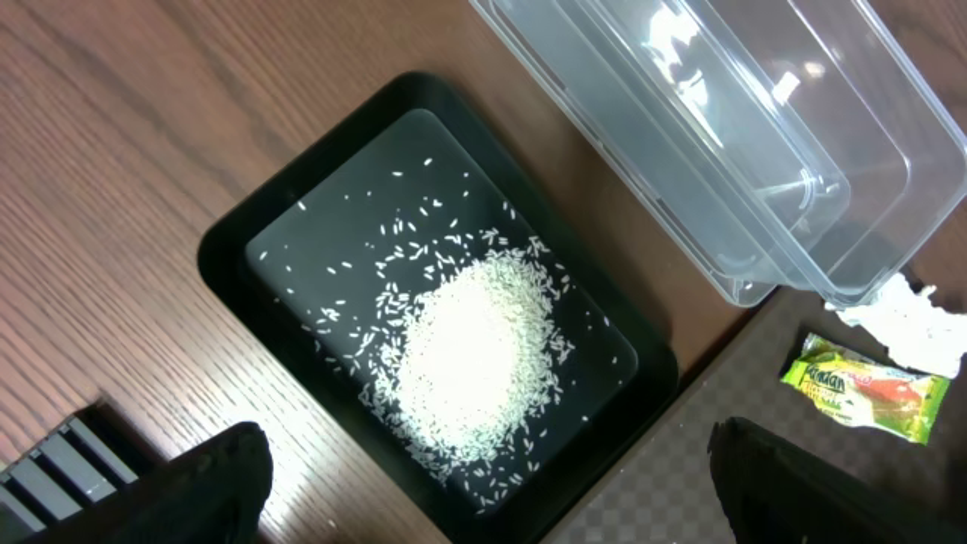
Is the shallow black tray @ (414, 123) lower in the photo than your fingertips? No.
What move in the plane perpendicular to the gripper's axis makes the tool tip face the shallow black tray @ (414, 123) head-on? Needs 4.9 cm to the left and 1.7 cm up to point at the shallow black tray @ (414, 123).
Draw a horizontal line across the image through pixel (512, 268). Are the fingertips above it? No.
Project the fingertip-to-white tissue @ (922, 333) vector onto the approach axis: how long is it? Close to 25.2 cm.
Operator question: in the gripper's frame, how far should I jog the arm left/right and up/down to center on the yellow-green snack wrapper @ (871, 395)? The in-plane displacement from the gripper axis to the yellow-green snack wrapper @ (871, 395) amounts to 30.0 cm to the right and 17.9 cm down.
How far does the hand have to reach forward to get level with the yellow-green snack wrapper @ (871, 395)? 22.8 cm from the fingertips.
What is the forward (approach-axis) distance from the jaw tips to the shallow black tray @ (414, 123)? About 27.6 cm, forward only.
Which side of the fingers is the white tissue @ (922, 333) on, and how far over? Best guess: 34.3 cm to the right.
